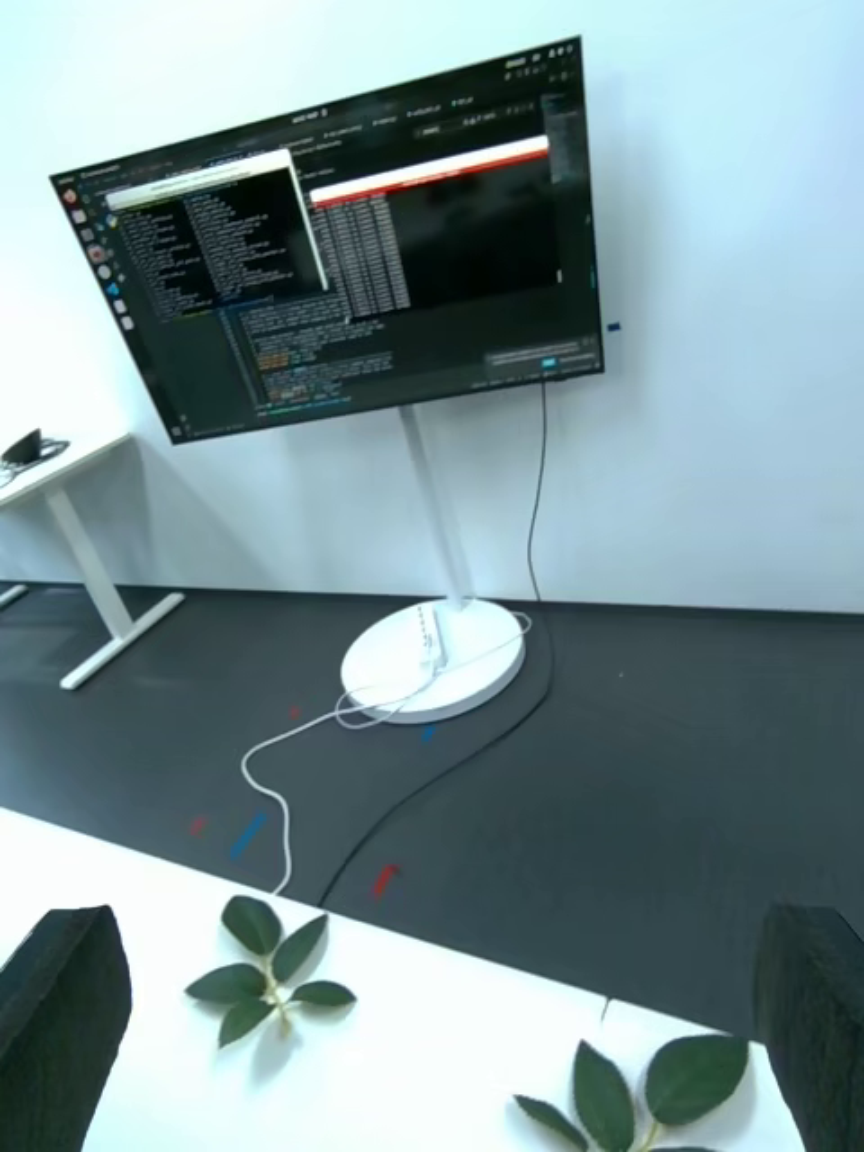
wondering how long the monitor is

I'd say 3.6 ft.

